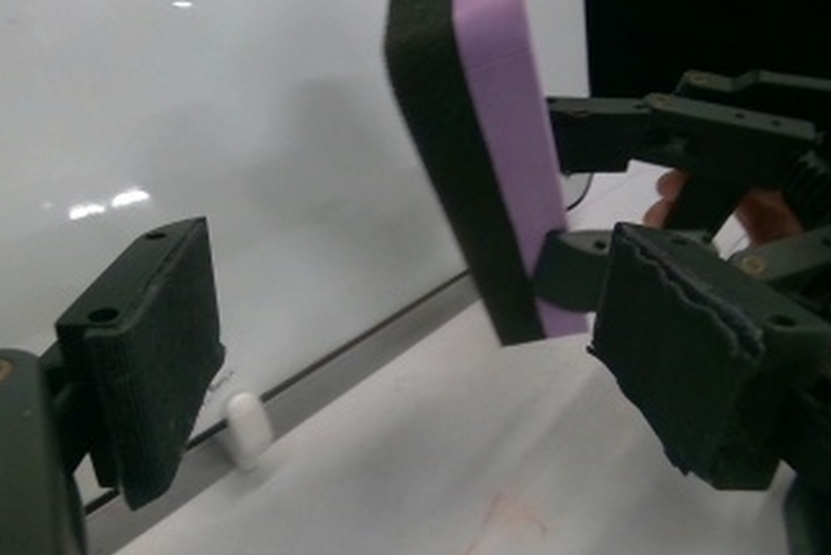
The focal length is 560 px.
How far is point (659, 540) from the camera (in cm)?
24.1
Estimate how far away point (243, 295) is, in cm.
18.6
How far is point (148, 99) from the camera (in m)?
0.156
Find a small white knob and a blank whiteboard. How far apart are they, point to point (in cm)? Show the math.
Small white knob: pixel (246, 427), depth ≈ 18.5 cm
Blank whiteboard: pixel (89, 107), depth ≈ 14.5 cm
Offset across the image ≈ 9.7 cm
Depth offset = 18.5 - 14.5 = 4.0 cm
Straight-line distance = √(offset across the image² + depth offset²) = √(9.7² + 4.0²) = 10.5 cm
